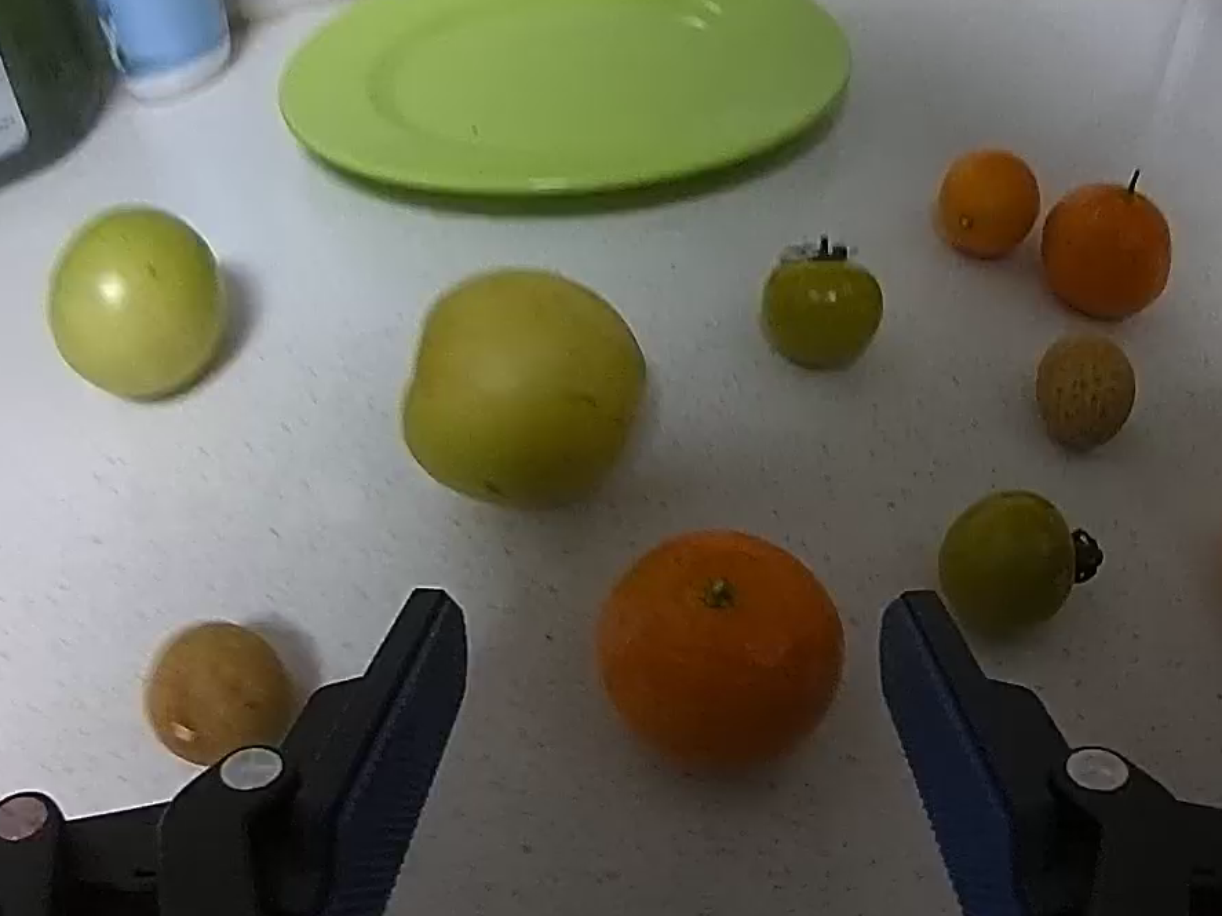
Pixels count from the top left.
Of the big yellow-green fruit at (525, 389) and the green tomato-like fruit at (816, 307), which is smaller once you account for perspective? the green tomato-like fruit
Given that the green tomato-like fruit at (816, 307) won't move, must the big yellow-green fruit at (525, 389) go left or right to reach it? right
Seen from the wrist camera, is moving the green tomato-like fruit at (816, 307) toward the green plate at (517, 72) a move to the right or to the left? left
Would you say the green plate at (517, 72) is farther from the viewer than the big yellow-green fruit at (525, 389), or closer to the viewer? farther
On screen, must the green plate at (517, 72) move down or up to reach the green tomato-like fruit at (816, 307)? down
